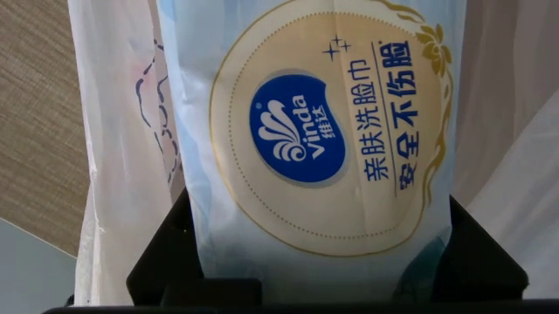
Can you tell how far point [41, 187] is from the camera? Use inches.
7.0
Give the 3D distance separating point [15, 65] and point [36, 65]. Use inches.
0.4
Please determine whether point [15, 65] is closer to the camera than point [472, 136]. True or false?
True.
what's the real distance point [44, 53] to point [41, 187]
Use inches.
3.3
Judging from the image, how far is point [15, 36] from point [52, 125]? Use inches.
2.3
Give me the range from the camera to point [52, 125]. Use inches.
7.0
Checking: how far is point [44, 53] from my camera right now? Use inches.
7.0
